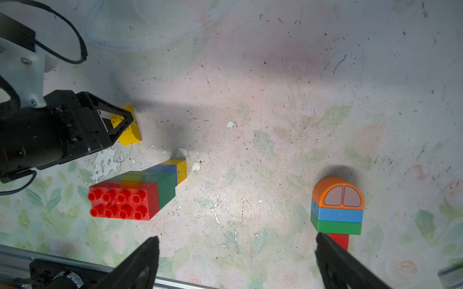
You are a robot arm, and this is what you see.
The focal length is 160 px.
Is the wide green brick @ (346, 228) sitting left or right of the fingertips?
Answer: Right.
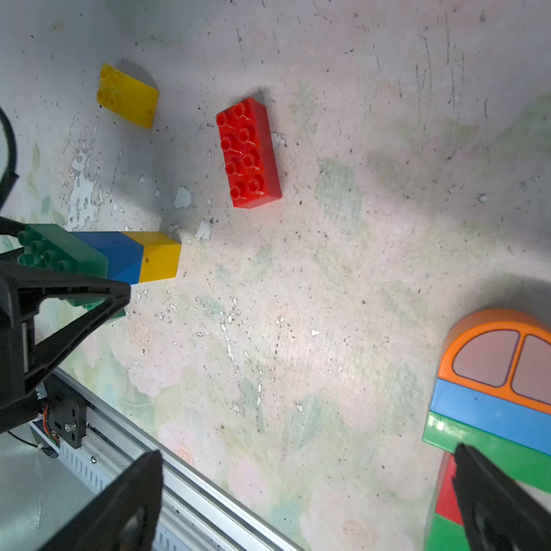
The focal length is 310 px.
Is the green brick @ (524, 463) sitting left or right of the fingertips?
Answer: Right.
